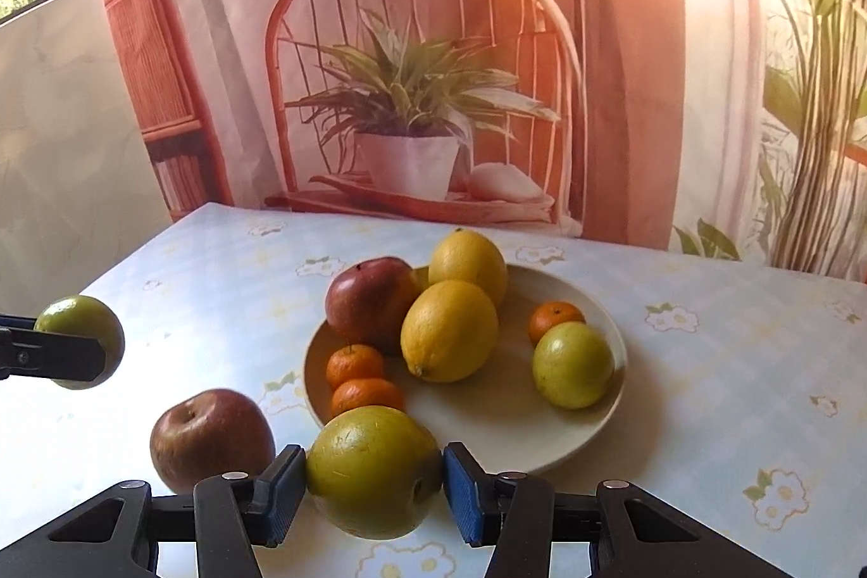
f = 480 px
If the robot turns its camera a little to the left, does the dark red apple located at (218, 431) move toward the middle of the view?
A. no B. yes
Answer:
B
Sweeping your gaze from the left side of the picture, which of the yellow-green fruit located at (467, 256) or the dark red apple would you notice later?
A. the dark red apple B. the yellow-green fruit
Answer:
B
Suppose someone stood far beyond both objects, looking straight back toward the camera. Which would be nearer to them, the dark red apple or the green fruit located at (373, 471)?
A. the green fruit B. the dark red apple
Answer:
B
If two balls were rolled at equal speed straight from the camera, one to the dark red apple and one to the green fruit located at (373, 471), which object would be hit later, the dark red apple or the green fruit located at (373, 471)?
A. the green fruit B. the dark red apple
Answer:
B
